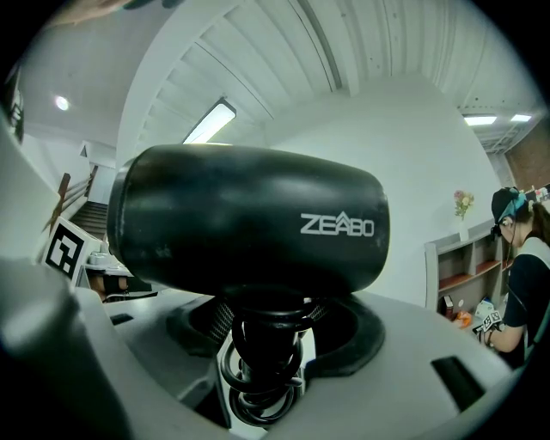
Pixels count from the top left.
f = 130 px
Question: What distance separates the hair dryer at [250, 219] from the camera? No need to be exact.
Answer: 2 in.

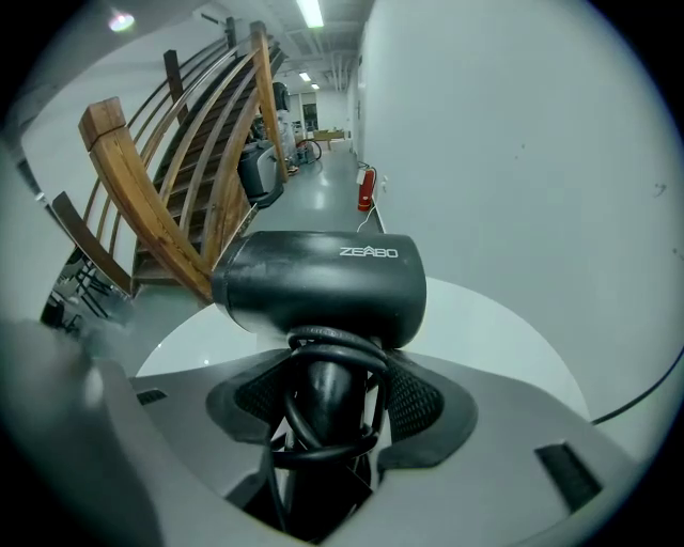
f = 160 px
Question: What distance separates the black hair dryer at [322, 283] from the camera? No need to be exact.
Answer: 4 in.

